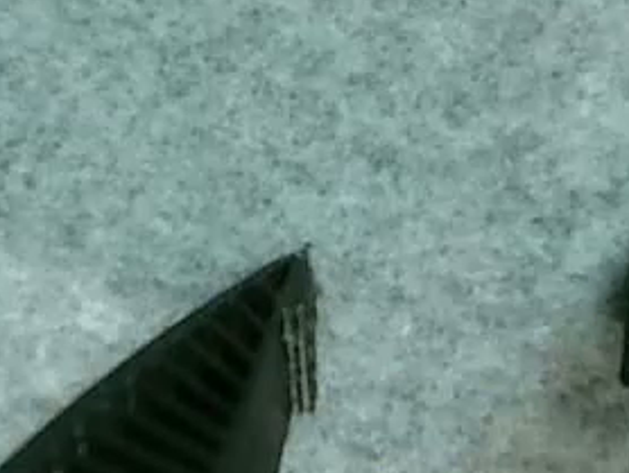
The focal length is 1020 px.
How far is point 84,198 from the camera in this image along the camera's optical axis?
12.7 cm

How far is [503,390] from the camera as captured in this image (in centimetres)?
13.7

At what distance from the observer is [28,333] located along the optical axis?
0.136 metres

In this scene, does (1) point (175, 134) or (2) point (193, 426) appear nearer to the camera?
(2) point (193, 426)

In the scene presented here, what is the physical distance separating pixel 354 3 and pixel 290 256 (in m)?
0.032

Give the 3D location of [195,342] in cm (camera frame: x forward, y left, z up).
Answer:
(11.2, 1.3, -1.1)

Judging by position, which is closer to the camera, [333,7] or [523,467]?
[333,7]

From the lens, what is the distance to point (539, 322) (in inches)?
5.26

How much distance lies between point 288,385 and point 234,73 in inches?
1.50

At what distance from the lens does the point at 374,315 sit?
0.134m

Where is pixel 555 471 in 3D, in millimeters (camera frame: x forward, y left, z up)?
(140, -32, -31)

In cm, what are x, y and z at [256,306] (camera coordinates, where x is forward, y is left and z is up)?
(11.9, 0.7, -0.8)

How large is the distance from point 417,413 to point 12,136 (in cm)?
6.3

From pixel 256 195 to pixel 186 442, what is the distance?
3.7cm

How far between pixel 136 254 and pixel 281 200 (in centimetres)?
2.0

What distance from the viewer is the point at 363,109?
122mm

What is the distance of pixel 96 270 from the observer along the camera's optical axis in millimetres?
132

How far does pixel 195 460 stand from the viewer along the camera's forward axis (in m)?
0.097

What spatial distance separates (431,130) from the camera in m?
0.126

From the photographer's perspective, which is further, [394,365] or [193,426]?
[394,365]

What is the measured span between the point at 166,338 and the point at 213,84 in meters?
0.030
